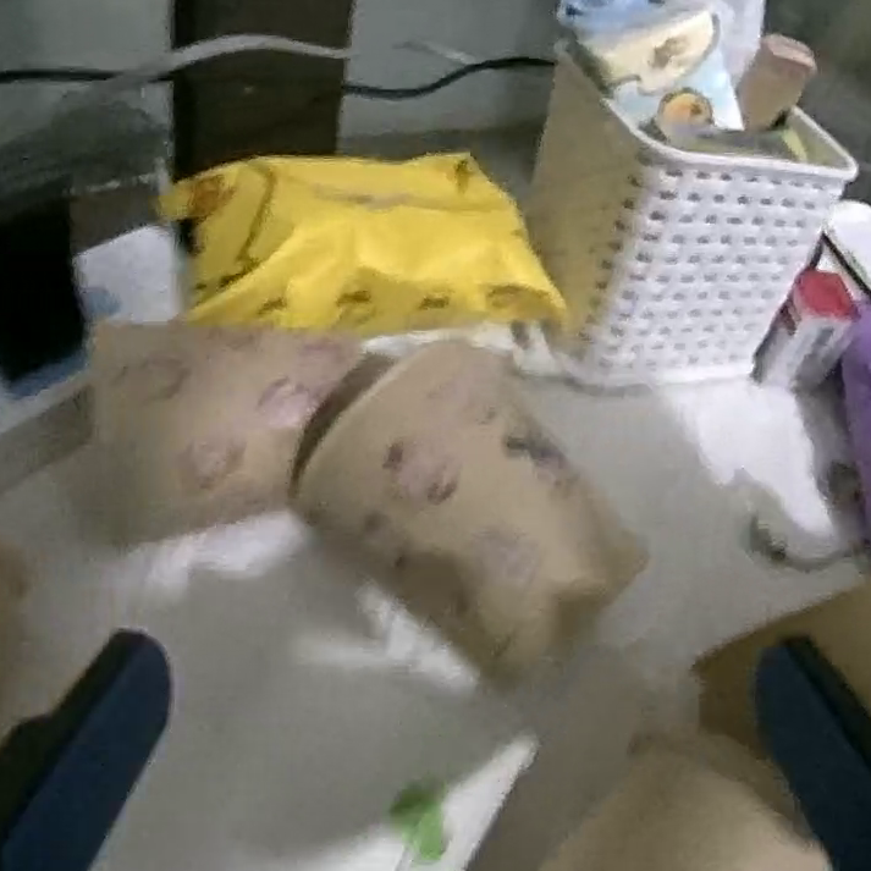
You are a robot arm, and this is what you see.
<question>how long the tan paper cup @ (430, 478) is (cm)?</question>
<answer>About 8.5 centimeters.</answer>
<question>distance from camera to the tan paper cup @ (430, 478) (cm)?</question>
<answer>About 19.0 centimeters.</answer>
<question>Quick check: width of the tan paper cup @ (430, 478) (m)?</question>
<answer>About 0.059 meters.</answer>
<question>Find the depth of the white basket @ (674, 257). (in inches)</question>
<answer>About 10.0 inches.</answer>
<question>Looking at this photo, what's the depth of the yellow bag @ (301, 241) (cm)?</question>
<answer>About 23.1 centimeters.</answer>
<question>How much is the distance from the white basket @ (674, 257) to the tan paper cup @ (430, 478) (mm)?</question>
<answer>About 130 millimeters.</answer>
